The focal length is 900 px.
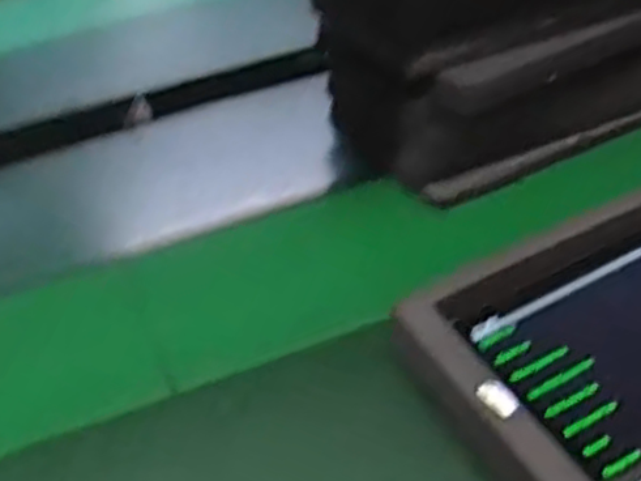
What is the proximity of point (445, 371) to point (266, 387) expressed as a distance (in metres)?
0.094

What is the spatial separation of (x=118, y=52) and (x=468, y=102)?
1.499 feet

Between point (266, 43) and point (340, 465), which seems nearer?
point (340, 465)

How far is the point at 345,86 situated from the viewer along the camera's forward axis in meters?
0.680

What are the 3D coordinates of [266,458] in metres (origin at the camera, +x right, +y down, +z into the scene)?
(-0.027, 0.111, 0.457)

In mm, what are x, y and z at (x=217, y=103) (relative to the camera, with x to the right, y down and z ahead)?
(-87, -114, 748)

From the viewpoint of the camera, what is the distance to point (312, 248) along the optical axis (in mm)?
606

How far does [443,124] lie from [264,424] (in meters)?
0.245

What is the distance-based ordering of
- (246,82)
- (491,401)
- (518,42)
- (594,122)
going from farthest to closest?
1. (246,82)
2. (594,122)
3. (518,42)
4. (491,401)

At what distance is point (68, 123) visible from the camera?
73.2 centimetres

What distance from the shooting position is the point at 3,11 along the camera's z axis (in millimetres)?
937

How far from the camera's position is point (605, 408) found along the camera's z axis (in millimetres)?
449

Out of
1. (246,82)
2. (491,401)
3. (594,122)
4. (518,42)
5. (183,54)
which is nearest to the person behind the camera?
(491,401)

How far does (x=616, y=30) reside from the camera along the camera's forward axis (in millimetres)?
594

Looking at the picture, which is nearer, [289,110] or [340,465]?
[340,465]

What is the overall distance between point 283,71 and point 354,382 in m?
0.356

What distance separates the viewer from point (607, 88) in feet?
2.069

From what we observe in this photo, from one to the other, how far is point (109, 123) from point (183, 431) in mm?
348

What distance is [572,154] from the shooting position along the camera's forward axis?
644 mm

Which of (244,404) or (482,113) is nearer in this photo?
(244,404)

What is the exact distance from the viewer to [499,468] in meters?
0.425

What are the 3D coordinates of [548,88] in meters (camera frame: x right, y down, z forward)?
(0.151, -0.101, 0.600)

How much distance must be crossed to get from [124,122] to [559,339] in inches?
16.36
